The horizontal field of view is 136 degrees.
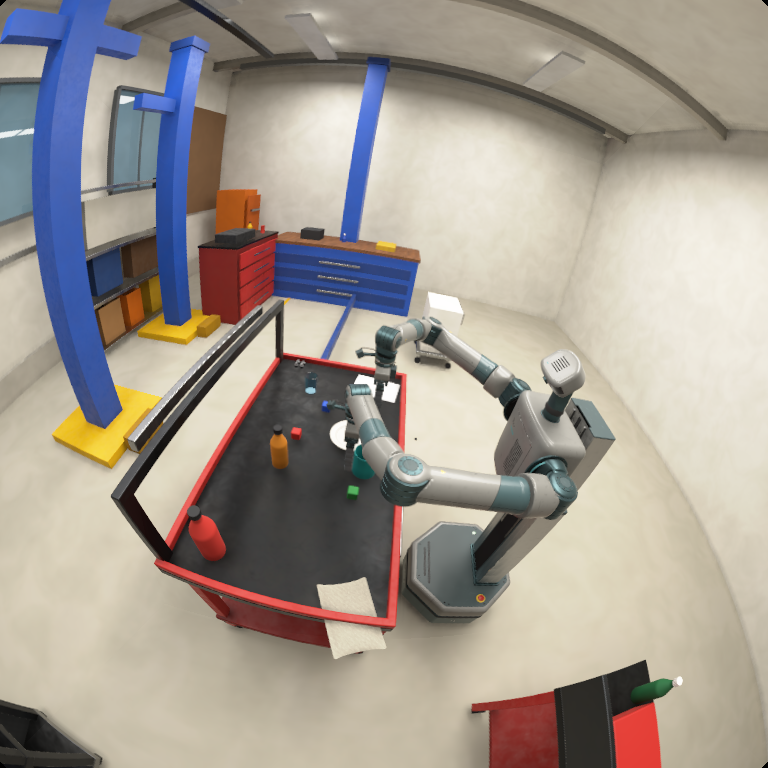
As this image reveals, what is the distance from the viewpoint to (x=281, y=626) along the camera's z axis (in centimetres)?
107.6

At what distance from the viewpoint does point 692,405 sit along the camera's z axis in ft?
8.190

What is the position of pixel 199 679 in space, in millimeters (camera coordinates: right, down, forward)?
(-873, 1398, 896)

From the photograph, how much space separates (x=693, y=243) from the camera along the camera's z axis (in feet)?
8.025

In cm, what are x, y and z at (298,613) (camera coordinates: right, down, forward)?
(-22.3, 59.9, 68.0)

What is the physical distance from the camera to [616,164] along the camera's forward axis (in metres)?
3.839

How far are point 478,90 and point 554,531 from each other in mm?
6542

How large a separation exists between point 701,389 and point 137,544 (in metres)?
5.183

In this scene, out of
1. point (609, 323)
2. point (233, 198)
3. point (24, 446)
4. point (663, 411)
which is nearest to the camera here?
point (24, 446)

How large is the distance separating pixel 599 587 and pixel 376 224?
19.958ft

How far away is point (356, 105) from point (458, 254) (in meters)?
3.439

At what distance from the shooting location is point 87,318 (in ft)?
5.101

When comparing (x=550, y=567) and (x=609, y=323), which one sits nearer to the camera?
(x=550, y=567)

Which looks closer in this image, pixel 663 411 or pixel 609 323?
pixel 663 411

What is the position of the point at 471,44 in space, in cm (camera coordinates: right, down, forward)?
(113.1, -438.7, 242.3)

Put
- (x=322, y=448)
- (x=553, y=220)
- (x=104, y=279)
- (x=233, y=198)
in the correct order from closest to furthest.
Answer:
(x=322, y=448) → (x=104, y=279) → (x=233, y=198) → (x=553, y=220)

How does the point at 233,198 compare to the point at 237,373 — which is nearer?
the point at 237,373

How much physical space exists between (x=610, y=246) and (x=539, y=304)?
2.035m

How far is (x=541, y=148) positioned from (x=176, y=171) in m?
5.804

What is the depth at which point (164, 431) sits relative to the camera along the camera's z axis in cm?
69.9

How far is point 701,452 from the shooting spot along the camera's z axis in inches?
88.39

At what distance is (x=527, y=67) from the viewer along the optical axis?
2.613 meters

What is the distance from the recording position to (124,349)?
2922mm
